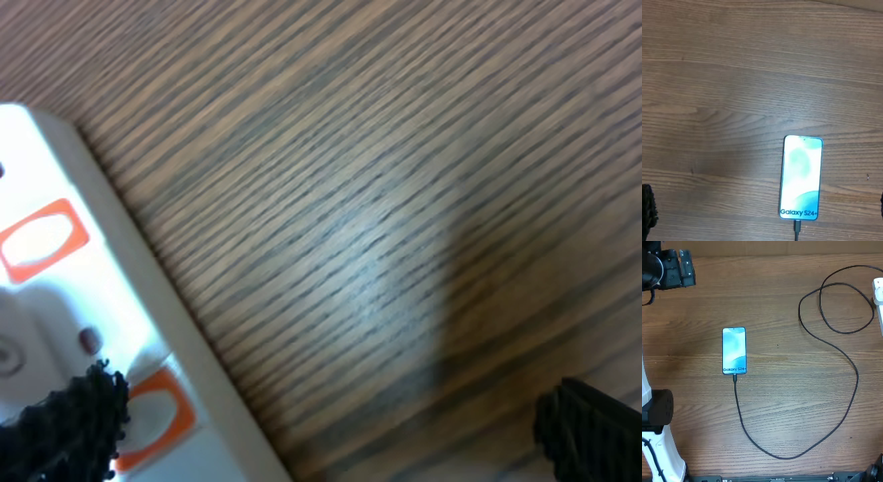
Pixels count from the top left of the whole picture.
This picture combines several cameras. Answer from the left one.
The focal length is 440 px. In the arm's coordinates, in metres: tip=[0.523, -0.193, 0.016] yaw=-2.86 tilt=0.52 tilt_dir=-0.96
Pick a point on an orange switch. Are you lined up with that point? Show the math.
Orange switch: at (155, 401)
Going straight down, the gripper lands at: (359, 371)
Error right in the picture: about -0.048 m
Error up in the picture: about -0.005 m
Picture right, in the arm's axes = (cos(yaw), sin(yaw)) = (cos(-2.86), sin(-2.86)) = (-0.961, -0.278)
Picture up, in the arm's axes = (-sin(yaw), cos(yaw)) = (0.278, -0.961)
Move = error right * picture right + error up * picture up = -0.048 * (-0.961, -0.278) + (-0.005) * (0.278, -0.961) = (0.045, 0.018) m
New position = tip + move = (0.523, -0.193) + (0.045, 0.018) = (0.568, -0.175) m
Distance to move = sqrt(0.045^2 + 0.018^2) = 0.048 m
Lined up (within 0.02 m)? 0.048 >= 0.02, so no
